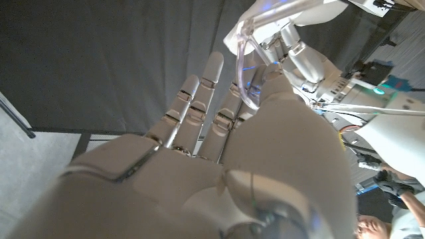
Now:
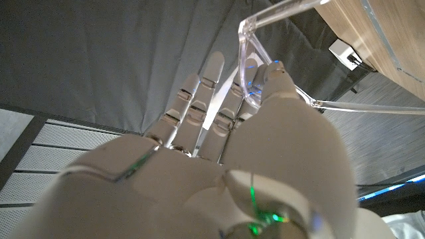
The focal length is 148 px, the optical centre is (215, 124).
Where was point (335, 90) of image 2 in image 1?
[364, 47]
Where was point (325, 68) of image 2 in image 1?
[348, 25]
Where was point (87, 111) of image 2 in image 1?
[118, 122]
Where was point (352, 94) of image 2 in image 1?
[391, 48]
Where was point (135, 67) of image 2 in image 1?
[149, 72]
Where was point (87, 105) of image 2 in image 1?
[116, 116]
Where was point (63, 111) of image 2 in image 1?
[99, 125]
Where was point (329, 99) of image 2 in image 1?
[357, 60]
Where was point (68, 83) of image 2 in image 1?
[98, 100]
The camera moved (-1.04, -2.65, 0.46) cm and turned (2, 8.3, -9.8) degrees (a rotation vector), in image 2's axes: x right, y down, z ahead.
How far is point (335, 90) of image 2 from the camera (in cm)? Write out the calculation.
Same point in image 1: (364, 47)
Lens distortion: small, but non-square pixels can throw off triangulation
Estimated depth ≈ 83.8 cm
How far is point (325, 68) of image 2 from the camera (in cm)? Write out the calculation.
Same point in image 1: (348, 25)
Lens distortion: small, but non-square pixels can throw off triangulation
Estimated depth ≈ 71.8 cm
